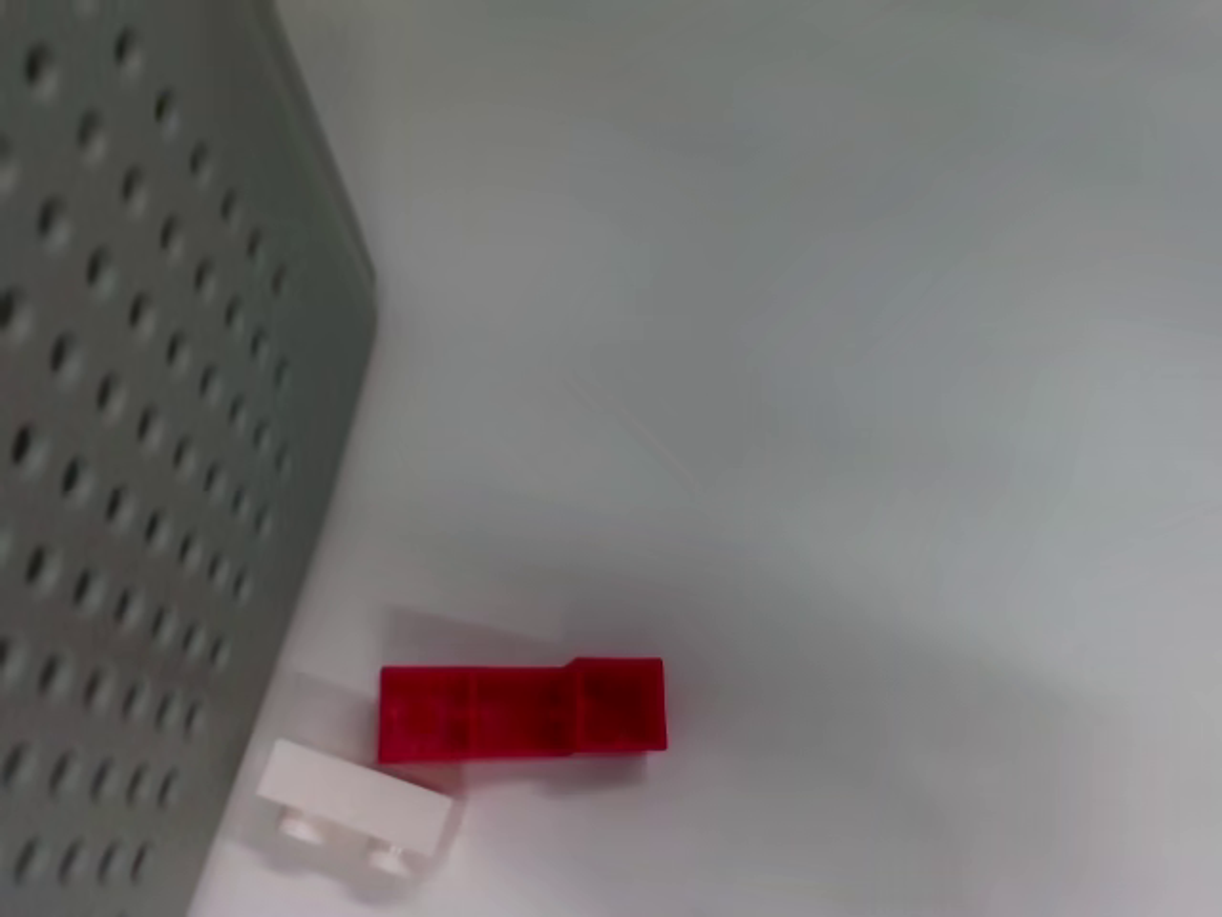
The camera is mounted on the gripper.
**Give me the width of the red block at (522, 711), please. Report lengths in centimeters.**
1.5 centimeters

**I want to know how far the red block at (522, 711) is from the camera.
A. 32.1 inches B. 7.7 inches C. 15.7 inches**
B. 7.7 inches

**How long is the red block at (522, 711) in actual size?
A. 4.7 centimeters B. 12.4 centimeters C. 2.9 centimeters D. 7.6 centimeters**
A. 4.7 centimeters

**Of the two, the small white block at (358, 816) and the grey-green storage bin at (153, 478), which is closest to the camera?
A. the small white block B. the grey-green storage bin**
B. the grey-green storage bin

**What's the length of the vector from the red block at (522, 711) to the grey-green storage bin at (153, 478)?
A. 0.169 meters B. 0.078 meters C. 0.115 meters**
B. 0.078 meters

